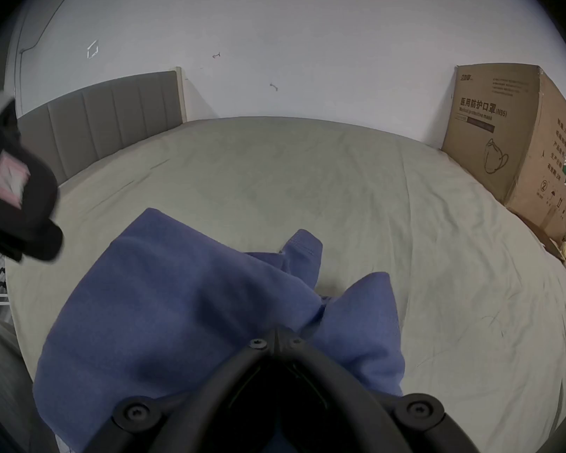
(1) Compute the depth of the spot at 187,131 in camera coordinates. (Unit: inches)
Solution: 28.8 inches
(2) Need depth of the spot at 196,101 from the camera. (Unit: inches)
Solution: 39.9 inches
(3) What's the distance to the spot at 294,131 from the camera position (inches)?
Solution: 24.5 inches
(4) The spot at 279,150 vs the spot at 341,292, which is nearer the lens?
Solution: The spot at 341,292
(5) How far from the spot at 279,150 is the spot at 294,131 (inches)?
Solution: 9.6 inches
